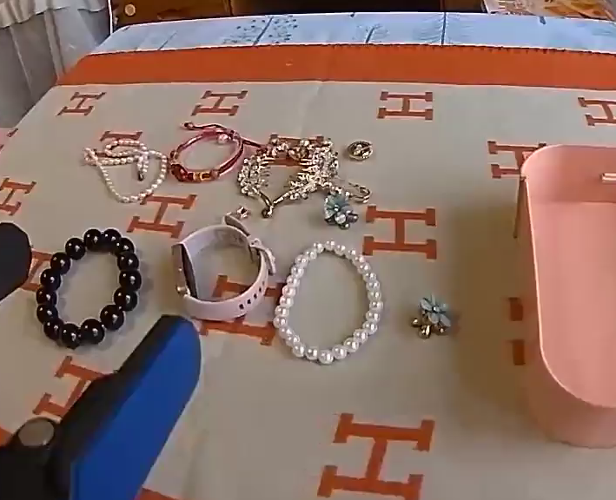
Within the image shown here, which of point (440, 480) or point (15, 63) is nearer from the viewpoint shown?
point (440, 480)

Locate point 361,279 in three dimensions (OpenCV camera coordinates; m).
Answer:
(0.032, 0.017, 0.314)

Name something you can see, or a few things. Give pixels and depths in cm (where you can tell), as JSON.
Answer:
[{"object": "white smartwatch", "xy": [225, 270], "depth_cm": 33.6}, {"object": "black bead bracelet", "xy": [89, 287]}, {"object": "flower brooch", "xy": [435, 317], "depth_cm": 27.9}, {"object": "white pearl bracelet", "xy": [327, 301]}]

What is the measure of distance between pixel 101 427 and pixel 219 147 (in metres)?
0.367

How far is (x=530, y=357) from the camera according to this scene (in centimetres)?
23.1

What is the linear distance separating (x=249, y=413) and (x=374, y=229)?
143 millimetres

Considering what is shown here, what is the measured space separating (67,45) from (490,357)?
1.364m

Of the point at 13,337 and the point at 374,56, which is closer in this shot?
the point at 13,337

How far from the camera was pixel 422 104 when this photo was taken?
1.412 feet

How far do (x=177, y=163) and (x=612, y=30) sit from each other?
489 mm

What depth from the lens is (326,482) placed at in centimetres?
23.3

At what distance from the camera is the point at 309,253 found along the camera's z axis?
0.327 m

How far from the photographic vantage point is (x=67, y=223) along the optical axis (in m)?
0.392

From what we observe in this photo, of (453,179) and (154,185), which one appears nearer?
(453,179)

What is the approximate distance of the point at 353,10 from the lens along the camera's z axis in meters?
1.126

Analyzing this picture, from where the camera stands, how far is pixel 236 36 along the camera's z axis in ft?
1.919

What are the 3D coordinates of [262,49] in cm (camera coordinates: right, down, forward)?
(-5.4, -21.3, 54.5)

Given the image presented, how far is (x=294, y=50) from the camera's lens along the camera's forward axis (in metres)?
0.533
